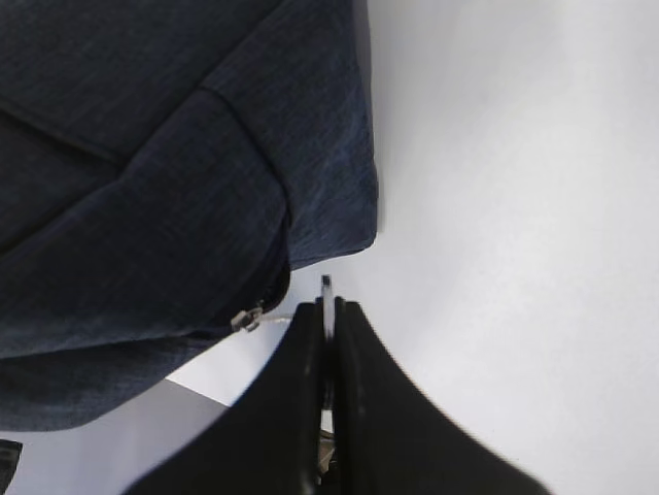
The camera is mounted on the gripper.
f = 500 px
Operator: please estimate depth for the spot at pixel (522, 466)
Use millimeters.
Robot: Somewhere near 278 mm.
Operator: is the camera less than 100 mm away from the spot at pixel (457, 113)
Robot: no
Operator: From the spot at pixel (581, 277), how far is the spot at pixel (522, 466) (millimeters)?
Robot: That's roughly 135 mm.
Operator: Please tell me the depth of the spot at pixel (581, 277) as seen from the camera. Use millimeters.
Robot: That's 201 mm.
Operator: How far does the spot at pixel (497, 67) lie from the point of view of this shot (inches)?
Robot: Estimated at 7.1 in.
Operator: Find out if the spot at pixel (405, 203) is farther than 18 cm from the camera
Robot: yes
